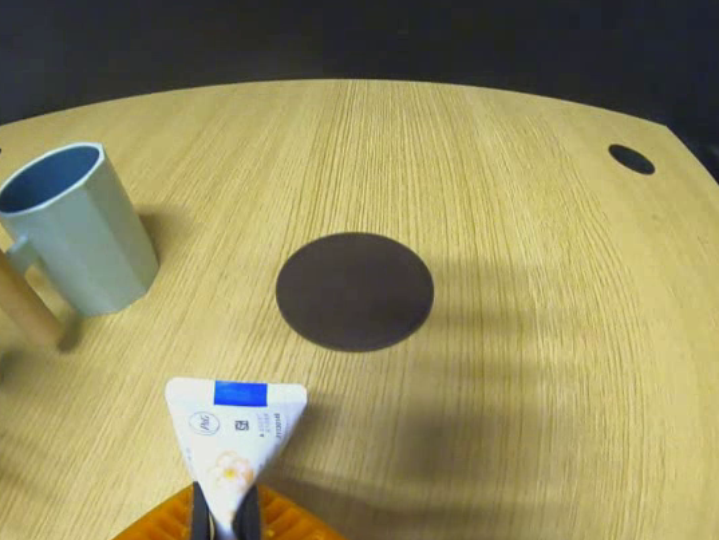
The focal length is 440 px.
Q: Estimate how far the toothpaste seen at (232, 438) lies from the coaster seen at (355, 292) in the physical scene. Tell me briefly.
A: Between the coaster seen at (355, 292) and the toothpaste seen at (232, 438), the distance is 15.0 centimeters.
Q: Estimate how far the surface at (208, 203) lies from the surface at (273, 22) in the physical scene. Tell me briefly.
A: Between the surface at (273, 22) and the surface at (208, 203), the distance is 31.0 centimeters.
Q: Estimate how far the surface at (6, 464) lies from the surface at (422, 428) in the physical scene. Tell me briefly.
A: Between the surface at (422, 428) and the surface at (6, 464), the distance is 24.0 centimeters.
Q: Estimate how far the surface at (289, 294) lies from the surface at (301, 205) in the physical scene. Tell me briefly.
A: Between the surface at (301, 205) and the surface at (289, 294), the distance is 10.1 centimeters.
